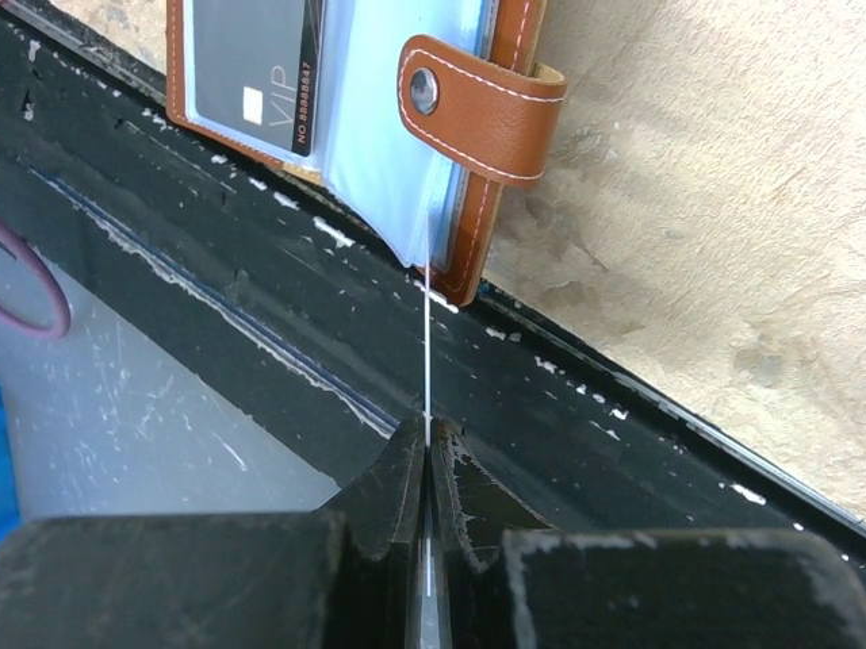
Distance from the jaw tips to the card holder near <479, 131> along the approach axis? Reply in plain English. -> The remaining forward travel before the fingers are even with the card holder near <479, 131> is 1.1 in.
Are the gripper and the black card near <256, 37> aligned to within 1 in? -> No
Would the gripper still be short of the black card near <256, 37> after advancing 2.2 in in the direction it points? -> Yes
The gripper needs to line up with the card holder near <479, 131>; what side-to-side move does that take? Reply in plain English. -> Lining my fingers up with the card holder near <479, 131> takes a sideways move of 0.4 in to the right.
